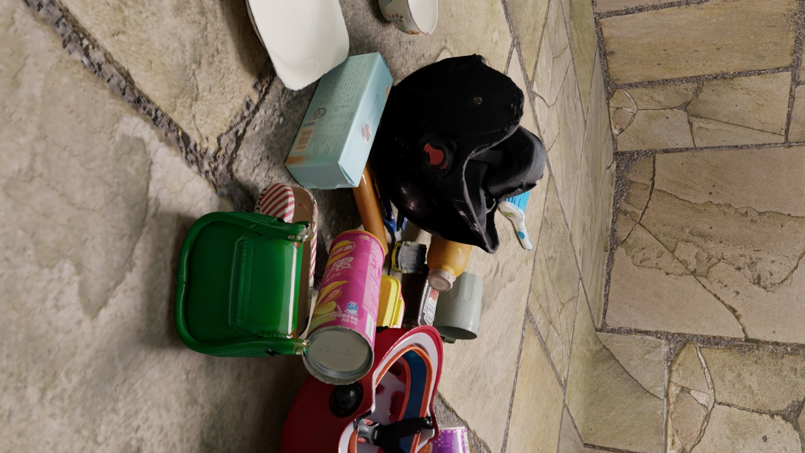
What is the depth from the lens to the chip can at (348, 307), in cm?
63.9
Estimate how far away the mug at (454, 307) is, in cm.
104.1
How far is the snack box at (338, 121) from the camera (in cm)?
69.2
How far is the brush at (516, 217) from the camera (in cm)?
144.7
